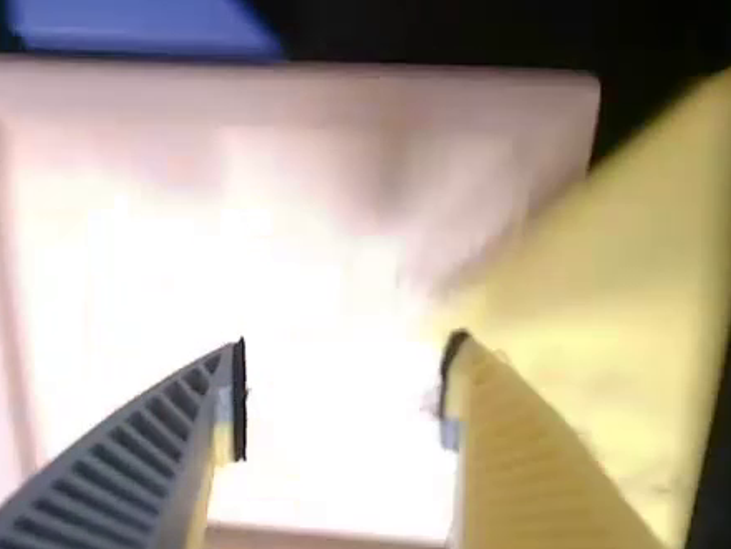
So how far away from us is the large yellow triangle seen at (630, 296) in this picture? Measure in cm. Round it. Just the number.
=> 16
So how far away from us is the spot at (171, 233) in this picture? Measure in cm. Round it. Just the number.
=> 15
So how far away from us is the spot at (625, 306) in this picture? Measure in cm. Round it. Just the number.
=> 16
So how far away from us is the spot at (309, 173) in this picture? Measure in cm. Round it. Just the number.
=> 14
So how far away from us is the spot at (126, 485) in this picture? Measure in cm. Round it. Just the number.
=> 9
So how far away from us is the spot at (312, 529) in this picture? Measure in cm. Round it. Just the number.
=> 18
